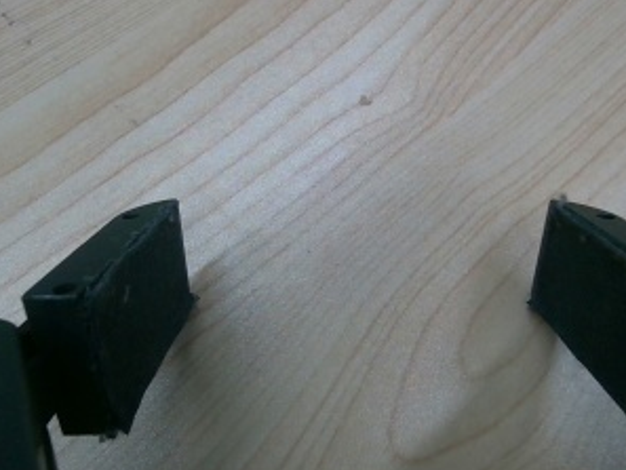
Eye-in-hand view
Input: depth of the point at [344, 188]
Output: 13.0 centimetres.
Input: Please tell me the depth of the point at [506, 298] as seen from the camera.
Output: 11.9 centimetres.
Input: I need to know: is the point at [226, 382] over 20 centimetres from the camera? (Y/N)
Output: N.
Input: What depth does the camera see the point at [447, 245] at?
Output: 12.4 centimetres.
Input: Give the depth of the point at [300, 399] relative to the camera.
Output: 11.2 centimetres.
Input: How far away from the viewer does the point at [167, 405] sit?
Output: 11.2 centimetres.
